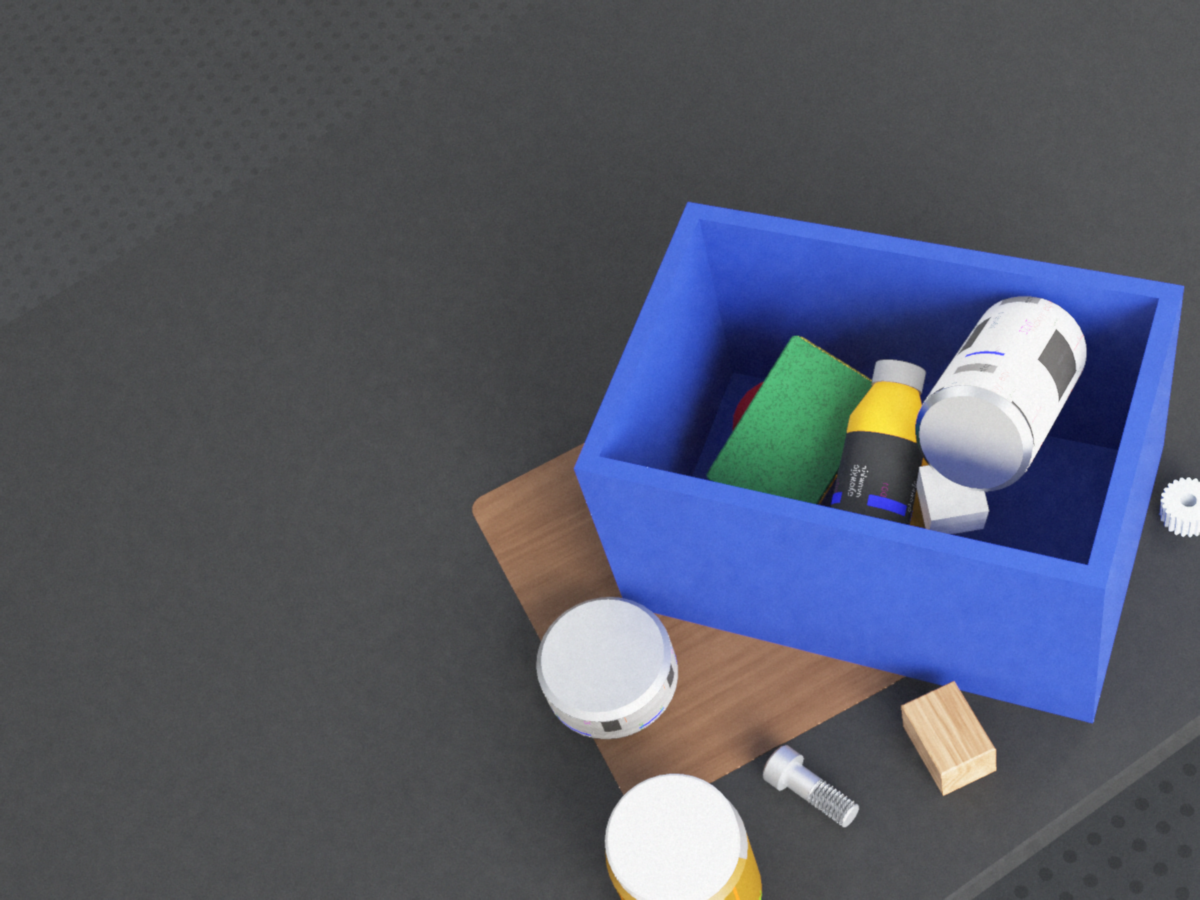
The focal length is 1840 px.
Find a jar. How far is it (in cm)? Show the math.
Position in the image: (679, 844)
Opposite edges: (606, 837), (746, 837)
Size in the image = 746 - 606 = 140 px
True size ≈ 7.7 cm
Distance from the camera = focal length × true size / size in the image = 1840 × 7.7 / 140 = 101.2 cm
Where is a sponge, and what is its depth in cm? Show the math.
Position in the image: (793, 426)
Opposite edges: (750, 405), (839, 460)
Size in the image = √((839 - 750)² + (460 - 405)²) = 105 px
True size ≈ 6.4 cm
Distance from the camera = focal length × true size / size in the image = 1840 × 6.4 / 105 = 112.2 cm
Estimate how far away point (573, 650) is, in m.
1.140
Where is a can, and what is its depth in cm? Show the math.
Position in the image: (607, 667)
Opposite edges: (581, 603), (633, 733)
Size in the image = √((633 - 581)² + (733 - 603)²) = 140 px
True size ≈ 8.8 cm
Distance from the camera = focal length × true size / size in the image = 1840 × 8.8 / 140 = 115.7 cm
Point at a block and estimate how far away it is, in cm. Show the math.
Position in the image: (949, 504)
Opposite edges: (918, 495), (987, 511)
Size in the image = √((987 - 918)² + (511 - 495)²) = 71 px
True size ≈ 4.0 cm
Distance from the camera = focal length × true size / size in the image = 1840 × 4.0 / 71 = 103.7 cm
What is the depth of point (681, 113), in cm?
141.2
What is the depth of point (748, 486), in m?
1.132
